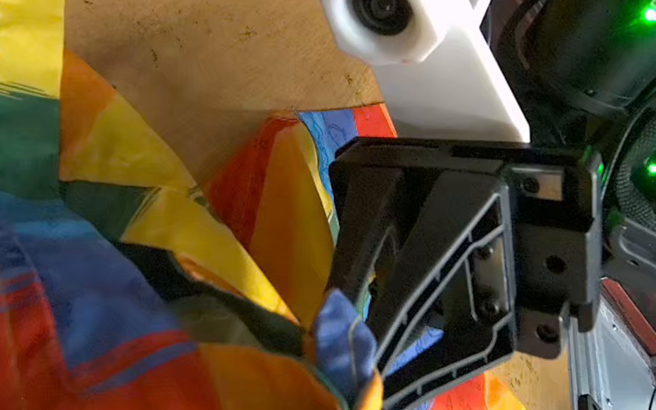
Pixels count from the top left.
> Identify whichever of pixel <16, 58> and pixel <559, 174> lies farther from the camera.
pixel <16, 58>
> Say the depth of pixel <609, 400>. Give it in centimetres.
58.4 cm
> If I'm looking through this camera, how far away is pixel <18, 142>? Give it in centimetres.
18.1 cm
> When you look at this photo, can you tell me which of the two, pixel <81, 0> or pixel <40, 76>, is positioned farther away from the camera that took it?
pixel <81, 0>
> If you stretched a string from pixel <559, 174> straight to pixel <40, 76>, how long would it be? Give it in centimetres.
19.6 cm
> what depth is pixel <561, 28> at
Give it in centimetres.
18.0 cm
